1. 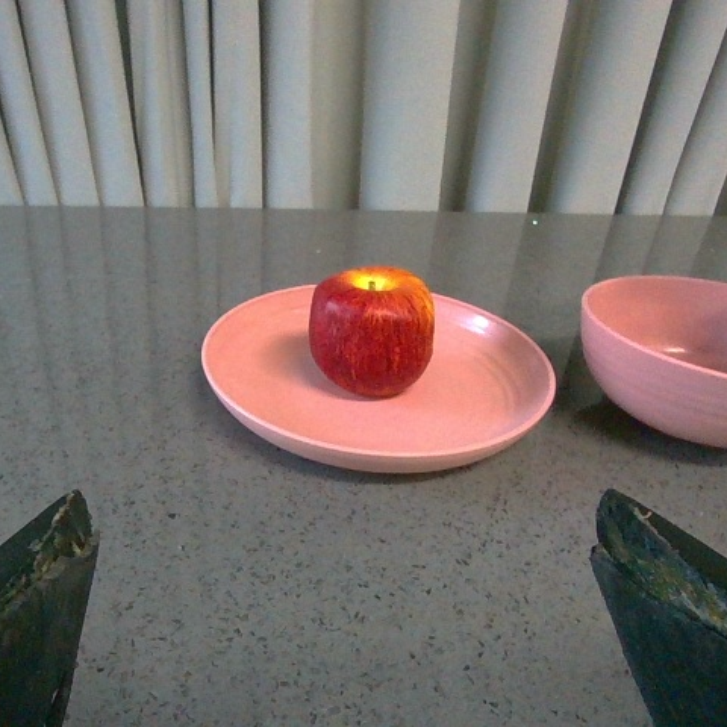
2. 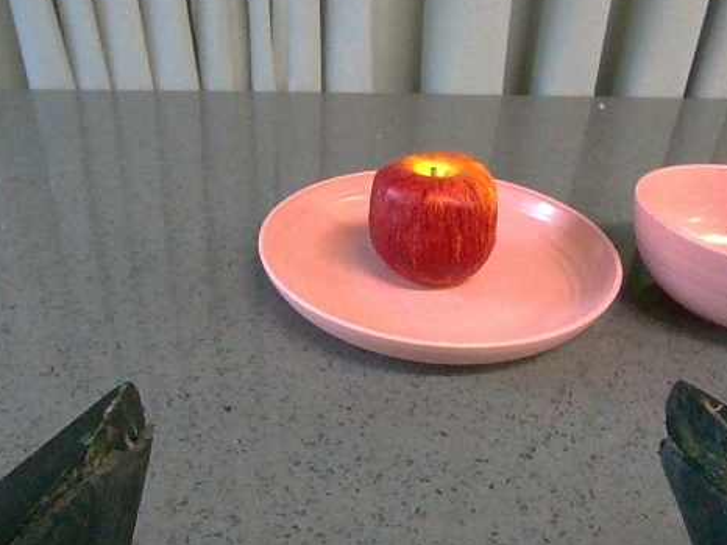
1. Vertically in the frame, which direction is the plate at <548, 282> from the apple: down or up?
down
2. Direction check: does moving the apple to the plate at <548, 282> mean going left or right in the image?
right
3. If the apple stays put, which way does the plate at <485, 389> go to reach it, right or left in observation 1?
left
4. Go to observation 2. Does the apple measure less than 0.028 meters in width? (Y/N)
N
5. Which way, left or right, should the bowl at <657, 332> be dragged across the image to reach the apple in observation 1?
left
